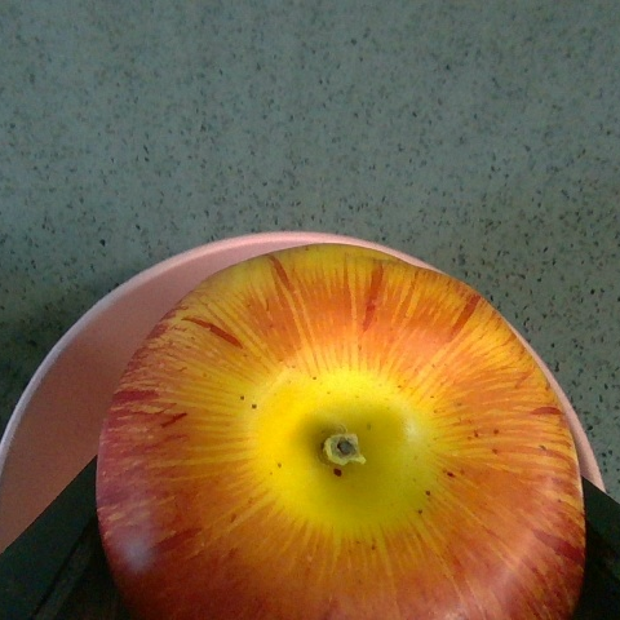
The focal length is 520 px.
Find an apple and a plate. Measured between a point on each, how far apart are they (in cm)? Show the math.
Apple: at (336, 439), depth ~ 6.8 cm
Plate: at (52, 433), depth ~ 11.6 cm
Difference in the image plane ~ 5.8 cm
Depth difference = 11.6 - 6.8 = 4.8 cm
Distance = sqrt(difference in the image plane**2 + depth difference**2) = sqrt(5.8**2 + 4.8**2) = 7.5 cm
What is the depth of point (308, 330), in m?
0.070
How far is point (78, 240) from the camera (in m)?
0.194
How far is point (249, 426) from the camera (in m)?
0.066
